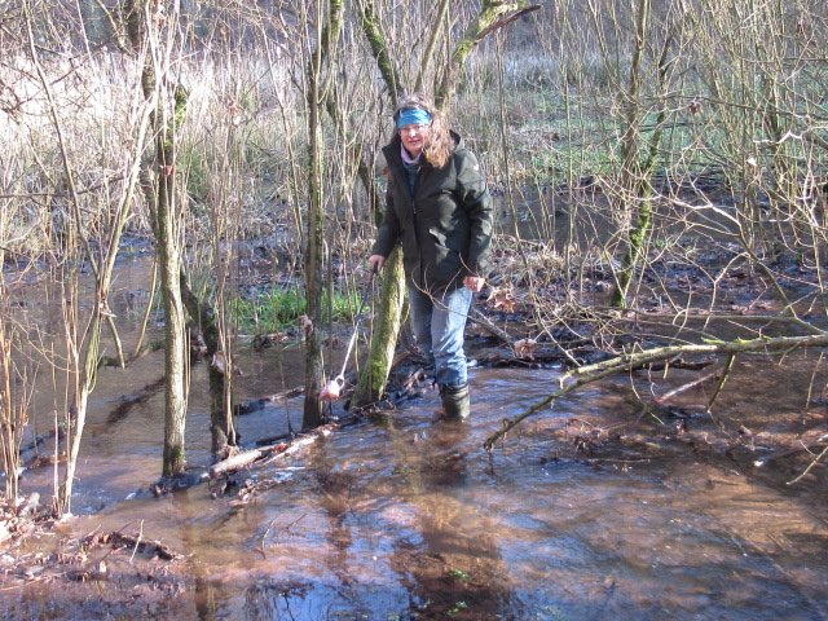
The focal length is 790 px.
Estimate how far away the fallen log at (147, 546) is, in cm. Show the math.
Opposite edges: (108, 537), (178, 555)
Physical span ≈ 30.9 cm
Span in pixels = sqrt((178 - 108)^2 + (555 - 537)^2) = 72 px
Depth = focal length * physical span / span in pixels = 790 * 30.9 / 72 = 339.0 cm
